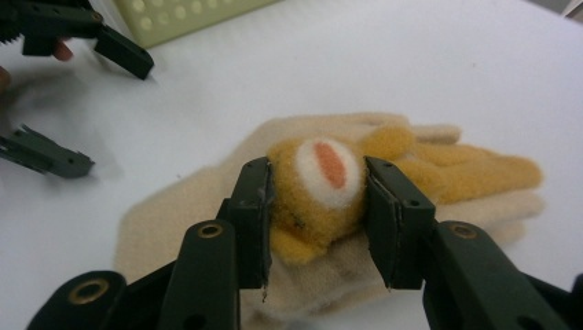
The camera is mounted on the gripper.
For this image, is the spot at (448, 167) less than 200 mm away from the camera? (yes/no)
yes

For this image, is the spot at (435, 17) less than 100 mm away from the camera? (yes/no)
no

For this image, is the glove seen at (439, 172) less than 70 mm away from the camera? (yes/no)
no

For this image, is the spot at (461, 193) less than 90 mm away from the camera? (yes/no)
no

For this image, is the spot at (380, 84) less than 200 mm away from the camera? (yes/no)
no

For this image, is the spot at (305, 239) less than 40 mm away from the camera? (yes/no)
no

